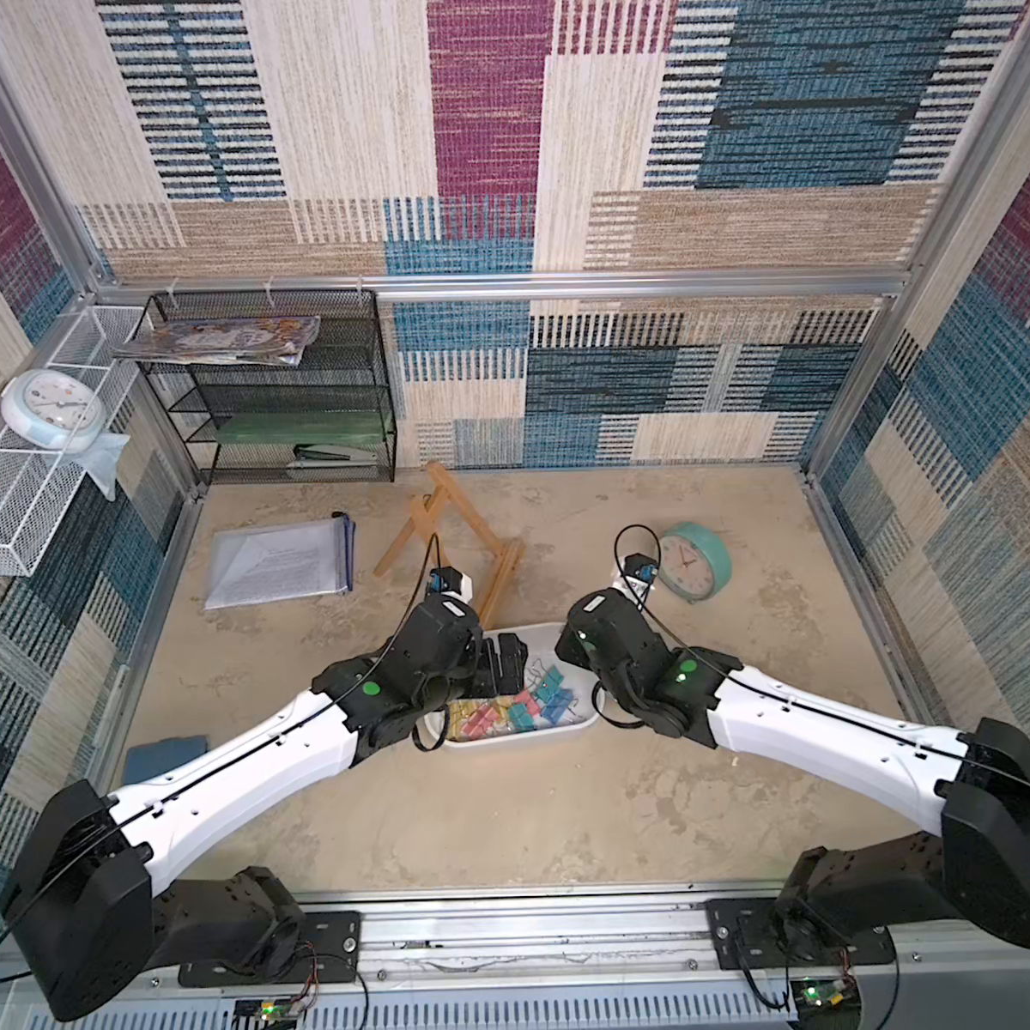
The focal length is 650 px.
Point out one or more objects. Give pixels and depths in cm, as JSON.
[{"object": "black mesh shelf rack", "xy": [239, 421], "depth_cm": 111.6}, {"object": "black stapler on shelf", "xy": [308, 452], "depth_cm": 112.9}, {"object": "white wire mesh basket", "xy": [2, 520], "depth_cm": 71.2}, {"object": "magazine on shelf top", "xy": [281, 341], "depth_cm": 88.4}]
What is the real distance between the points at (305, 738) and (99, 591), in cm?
62.5
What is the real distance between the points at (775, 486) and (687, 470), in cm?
16.0
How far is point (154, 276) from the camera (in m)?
0.942
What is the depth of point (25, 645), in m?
0.812
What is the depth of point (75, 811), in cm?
42.7
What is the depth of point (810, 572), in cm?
109.6
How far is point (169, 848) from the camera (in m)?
0.425
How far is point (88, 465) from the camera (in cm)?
77.6
